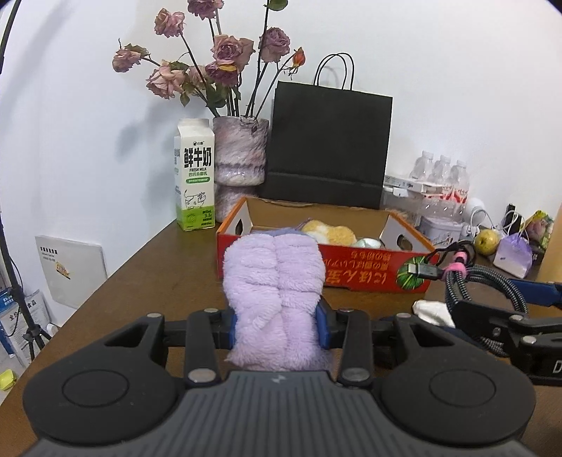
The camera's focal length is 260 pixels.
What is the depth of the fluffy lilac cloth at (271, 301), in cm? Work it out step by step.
Actual span ≈ 4.7 cm
Edges: (228, 303), (320, 299)
Span in the image = √((320 − 228)² + (303 − 299)²) = 92 px
Distance = focal length × actual span ÷ span in the image = 260 × 4.7 ÷ 92 = 13.3 cm
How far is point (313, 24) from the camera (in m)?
0.510
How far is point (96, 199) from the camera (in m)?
0.693
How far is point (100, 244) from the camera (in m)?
0.747
